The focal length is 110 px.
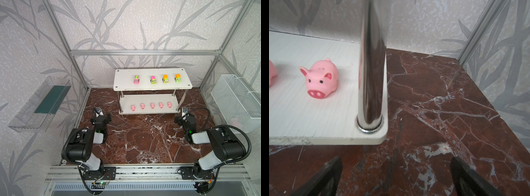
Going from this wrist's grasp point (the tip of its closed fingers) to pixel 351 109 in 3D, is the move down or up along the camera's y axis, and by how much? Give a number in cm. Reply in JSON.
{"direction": "up", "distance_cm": 3.8}

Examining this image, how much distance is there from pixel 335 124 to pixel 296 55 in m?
0.145

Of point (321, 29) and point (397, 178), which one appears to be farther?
point (321, 29)

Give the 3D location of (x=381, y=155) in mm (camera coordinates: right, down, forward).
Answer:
(-27, 80, 163)

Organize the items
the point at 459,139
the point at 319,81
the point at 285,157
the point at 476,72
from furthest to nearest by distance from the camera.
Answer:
the point at 476,72
the point at 459,139
the point at 285,157
the point at 319,81

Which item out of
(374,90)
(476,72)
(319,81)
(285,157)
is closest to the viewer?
(374,90)

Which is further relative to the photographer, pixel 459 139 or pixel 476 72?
pixel 476 72

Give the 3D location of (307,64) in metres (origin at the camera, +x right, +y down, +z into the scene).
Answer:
(-0.140, -0.048, 0.162)

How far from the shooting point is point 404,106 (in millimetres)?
234

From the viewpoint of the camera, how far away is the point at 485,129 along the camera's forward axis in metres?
0.237

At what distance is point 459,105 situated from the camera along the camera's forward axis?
0.886 ft

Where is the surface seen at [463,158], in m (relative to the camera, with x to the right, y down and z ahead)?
(0.105, 0.093, 0.187)

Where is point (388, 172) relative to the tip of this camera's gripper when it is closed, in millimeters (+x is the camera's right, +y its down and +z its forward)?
(-10, 45, 57)

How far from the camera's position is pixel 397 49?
0.437 meters

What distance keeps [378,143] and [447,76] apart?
301mm

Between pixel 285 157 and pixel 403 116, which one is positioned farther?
pixel 403 116

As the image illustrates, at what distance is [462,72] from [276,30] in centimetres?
63.8

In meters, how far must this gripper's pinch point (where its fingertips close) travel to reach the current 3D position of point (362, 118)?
0.046

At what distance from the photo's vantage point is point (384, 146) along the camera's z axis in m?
0.172

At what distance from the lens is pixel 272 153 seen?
0.445 feet

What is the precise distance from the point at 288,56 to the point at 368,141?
7.12 inches

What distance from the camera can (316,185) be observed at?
6.3cm

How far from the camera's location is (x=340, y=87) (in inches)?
5.69

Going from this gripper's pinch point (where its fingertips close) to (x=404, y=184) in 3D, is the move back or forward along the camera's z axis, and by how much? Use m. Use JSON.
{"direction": "forward", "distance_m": 0.052}

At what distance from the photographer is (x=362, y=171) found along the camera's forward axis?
5.69 inches

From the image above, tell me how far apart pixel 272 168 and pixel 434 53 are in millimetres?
514

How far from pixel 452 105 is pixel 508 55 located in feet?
0.755
